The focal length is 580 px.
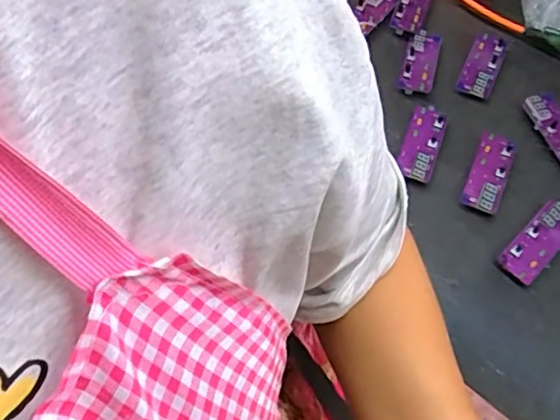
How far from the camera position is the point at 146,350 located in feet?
0.65

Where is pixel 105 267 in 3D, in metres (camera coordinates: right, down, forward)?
(-0.051, 0.017, 0.180)

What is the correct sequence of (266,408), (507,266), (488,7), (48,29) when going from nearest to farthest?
1. (48,29)
2. (266,408)
3. (507,266)
4. (488,7)

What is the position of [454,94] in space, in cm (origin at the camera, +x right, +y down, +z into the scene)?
(25.2, -16.8, 81.1)

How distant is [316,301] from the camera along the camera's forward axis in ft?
1.21

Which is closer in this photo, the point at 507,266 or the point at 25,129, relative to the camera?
the point at 25,129

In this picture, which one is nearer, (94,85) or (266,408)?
(94,85)

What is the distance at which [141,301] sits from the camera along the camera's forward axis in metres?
0.19

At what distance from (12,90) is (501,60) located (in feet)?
2.55

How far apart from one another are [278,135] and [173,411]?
101mm

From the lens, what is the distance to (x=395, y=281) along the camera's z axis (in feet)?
1.23

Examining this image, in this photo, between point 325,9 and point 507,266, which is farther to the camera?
point 507,266

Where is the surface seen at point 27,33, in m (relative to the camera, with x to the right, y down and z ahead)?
(-0.062, -0.044, 0.154)

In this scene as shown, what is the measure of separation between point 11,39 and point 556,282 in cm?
67.1

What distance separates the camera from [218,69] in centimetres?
17.4

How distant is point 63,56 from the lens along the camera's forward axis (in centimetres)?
16.1

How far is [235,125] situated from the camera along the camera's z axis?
184 millimetres

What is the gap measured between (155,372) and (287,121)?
0.308 feet

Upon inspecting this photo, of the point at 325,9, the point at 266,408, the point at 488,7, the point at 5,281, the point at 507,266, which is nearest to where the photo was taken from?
the point at 5,281

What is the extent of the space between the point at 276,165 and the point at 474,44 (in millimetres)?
737

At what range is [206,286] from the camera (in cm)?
20.6

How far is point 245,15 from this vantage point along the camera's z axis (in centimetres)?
17.3

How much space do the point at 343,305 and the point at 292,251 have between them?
0.513 feet
